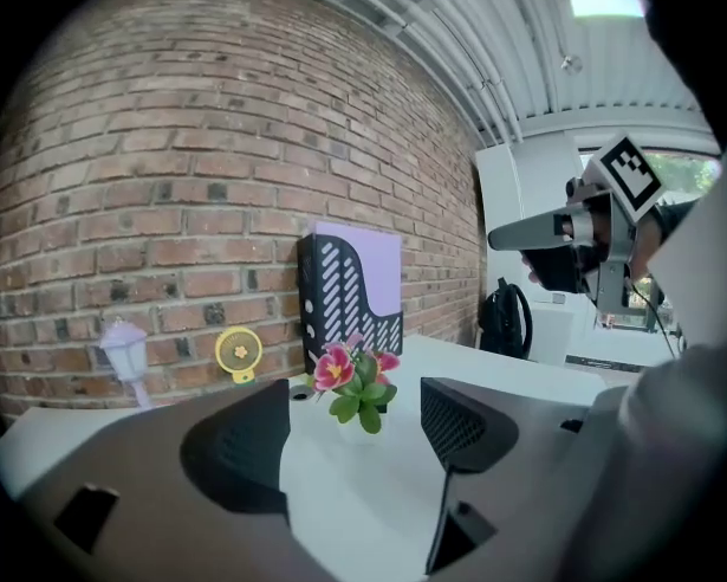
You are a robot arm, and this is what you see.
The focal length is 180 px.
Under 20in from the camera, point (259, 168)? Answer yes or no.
Yes.

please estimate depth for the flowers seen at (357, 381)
About 7.6in.

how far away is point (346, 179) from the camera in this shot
About 17.6in.

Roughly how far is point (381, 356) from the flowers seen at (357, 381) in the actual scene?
About 1.7in.

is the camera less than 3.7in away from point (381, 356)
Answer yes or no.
No.

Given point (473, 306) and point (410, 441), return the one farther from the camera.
Point (473, 306).

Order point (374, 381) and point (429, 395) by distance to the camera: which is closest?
Point (429, 395).

